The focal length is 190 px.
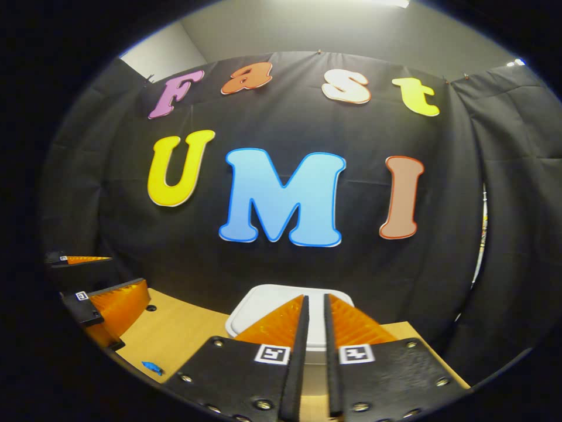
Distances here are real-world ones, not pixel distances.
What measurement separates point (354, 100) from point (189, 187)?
2.149 ft

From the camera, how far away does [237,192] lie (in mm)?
531

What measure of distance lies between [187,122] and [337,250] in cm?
76.3

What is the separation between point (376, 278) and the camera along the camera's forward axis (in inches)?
20.63

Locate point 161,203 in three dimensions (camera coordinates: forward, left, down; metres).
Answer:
(0.584, 0.445, -0.034)

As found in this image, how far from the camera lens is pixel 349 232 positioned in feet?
1.694

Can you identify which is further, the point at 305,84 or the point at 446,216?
the point at 305,84

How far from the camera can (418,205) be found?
0.494 m

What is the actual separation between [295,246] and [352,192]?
243mm

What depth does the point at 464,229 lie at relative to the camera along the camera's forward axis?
41.5 cm

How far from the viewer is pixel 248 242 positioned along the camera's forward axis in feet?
1.782

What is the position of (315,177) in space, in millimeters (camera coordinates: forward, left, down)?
(511, -95, -106)

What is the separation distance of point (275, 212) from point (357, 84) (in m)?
0.642

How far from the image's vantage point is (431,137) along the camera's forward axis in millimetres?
475

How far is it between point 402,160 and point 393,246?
0.324m

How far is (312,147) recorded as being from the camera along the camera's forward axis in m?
0.525

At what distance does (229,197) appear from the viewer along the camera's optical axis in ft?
1.780

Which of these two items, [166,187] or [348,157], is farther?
[166,187]

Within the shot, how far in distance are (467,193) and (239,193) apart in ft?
2.552

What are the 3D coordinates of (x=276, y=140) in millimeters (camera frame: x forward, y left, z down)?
(539, 23, -244)
